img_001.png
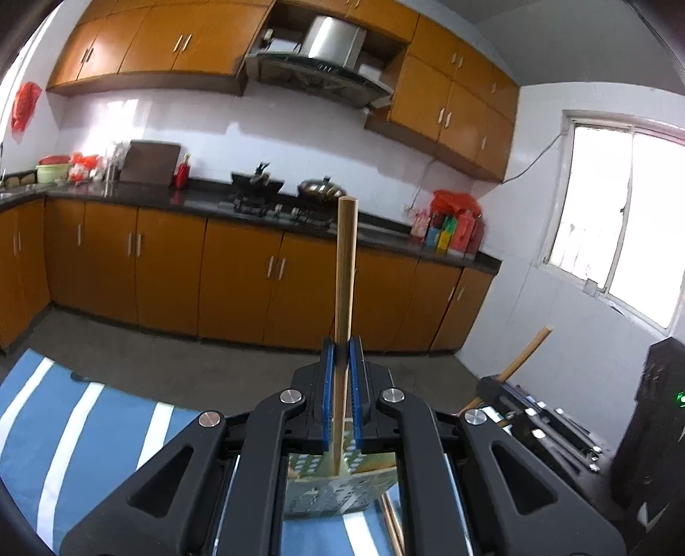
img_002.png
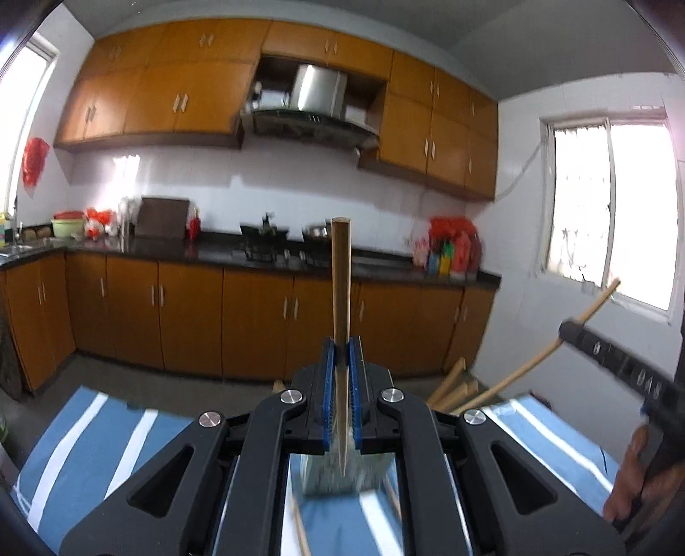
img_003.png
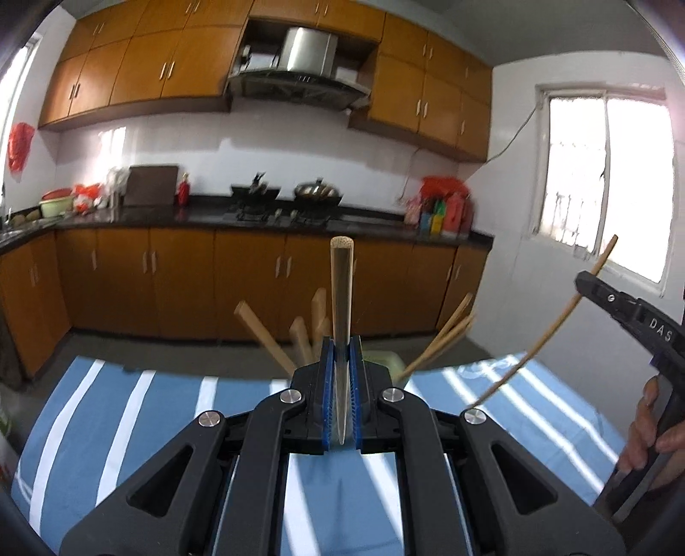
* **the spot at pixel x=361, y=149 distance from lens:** 1.89 meters
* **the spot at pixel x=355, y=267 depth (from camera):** 1.57 meters
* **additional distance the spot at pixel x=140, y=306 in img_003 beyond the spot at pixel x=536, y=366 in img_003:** 0.59 meters
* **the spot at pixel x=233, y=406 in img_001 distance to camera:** 1.03 meters
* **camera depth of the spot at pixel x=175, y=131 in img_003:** 1.39 meters
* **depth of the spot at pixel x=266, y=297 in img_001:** 1.35 meters
